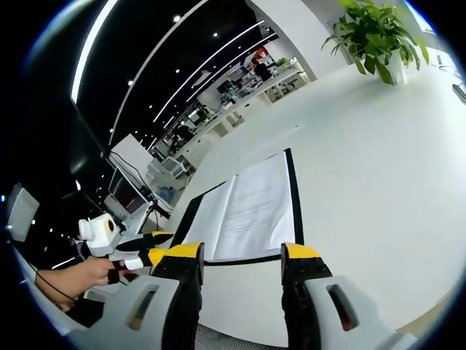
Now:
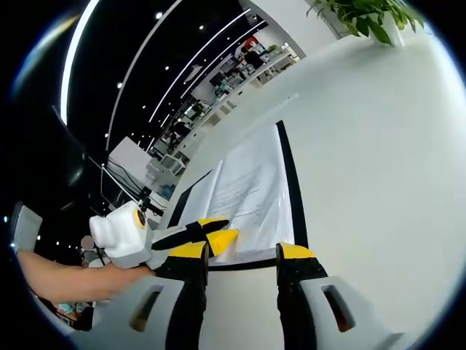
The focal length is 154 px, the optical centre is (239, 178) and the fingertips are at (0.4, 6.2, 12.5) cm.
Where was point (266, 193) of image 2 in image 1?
[275, 208]
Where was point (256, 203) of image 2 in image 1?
[266, 214]
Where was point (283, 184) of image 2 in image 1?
[289, 202]
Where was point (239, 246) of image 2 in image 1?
[247, 246]
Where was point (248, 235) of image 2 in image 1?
[259, 238]
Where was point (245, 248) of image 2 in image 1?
[252, 247]
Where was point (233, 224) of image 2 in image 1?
[247, 230]
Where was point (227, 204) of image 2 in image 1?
[241, 212]
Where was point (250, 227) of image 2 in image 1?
[259, 232]
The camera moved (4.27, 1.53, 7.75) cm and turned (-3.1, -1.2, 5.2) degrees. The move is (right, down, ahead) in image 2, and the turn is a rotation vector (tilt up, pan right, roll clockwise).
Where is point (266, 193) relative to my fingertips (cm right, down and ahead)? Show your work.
In image 1: (275, 208)
Lens distortion: too large to triangulate
Depth by eye ≈ 21.8 cm
Right of the camera = (x - centre x) × depth / focal length = (266 - 239) × 21.8 / 154 = 3.8 cm
Down from the camera = (y - centre y) × depth / focal length = (193 - 178) × 21.8 / 154 = 2.1 cm
Offset = (right, down, depth) - fingertips = (3.8, 2.1, 21.8) - (0.4, 6.2, 12.5) = (3.4, -4.1, 9.3) cm
Is that point where the fingertips would close? no
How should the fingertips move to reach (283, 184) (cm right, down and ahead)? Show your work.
In image 1: (289, 202)
Lens distortion: too large to triangulate
Depth by eye ≈ 20.4 cm
Right of the camera ≈ 6.0 cm
Down from the camera ≈ 0.9 cm
Offset = (right, down, depth) - fingertips = (6.0, 0.9, 20.4) - (0.4, 6.2, 12.5) = (5.6, -5.3, 7.9) cm
Is that point where the fingertips would close? no
